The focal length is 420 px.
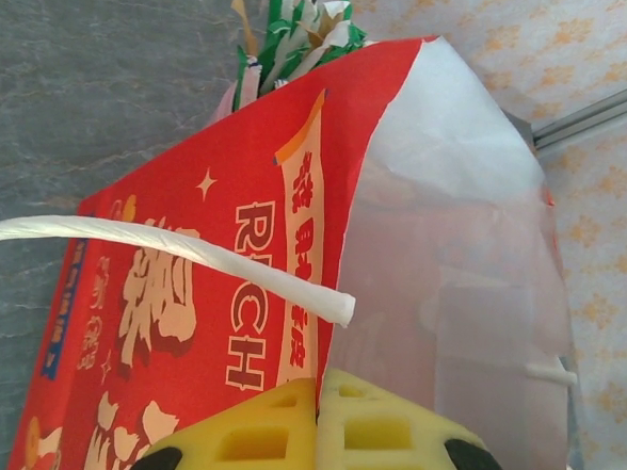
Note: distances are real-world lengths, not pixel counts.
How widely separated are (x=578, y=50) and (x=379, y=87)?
0.682m

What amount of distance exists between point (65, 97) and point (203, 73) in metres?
0.134

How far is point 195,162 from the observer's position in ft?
0.547

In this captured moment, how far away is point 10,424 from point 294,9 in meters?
0.328

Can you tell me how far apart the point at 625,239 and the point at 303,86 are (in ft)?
2.493

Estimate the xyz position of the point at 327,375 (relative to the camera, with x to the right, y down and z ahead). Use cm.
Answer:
(0.3, 2.9, 8.6)

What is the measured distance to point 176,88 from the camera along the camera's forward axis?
0.414m

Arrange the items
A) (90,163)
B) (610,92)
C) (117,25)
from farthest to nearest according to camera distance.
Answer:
(610,92)
(117,25)
(90,163)

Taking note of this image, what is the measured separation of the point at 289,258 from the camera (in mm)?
108

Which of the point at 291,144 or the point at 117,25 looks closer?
the point at 291,144

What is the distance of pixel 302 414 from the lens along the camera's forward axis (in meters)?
0.071

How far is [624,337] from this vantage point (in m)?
0.654

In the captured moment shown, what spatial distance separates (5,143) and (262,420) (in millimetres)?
358

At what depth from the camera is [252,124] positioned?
5.57 inches

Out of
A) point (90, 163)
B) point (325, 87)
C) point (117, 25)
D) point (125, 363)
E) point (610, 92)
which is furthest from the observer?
point (610, 92)

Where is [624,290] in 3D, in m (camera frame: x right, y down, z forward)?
(0.504, 0.090, 0.666)

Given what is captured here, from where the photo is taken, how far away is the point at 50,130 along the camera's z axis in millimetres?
345

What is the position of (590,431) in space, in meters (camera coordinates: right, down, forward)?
(0.454, 0.322, 0.672)

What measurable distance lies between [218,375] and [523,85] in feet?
2.441

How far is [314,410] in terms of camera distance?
0.072 metres

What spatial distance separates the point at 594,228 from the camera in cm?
72.4

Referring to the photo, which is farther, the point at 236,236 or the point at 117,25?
the point at 117,25

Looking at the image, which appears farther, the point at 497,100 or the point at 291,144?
the point at 497,100
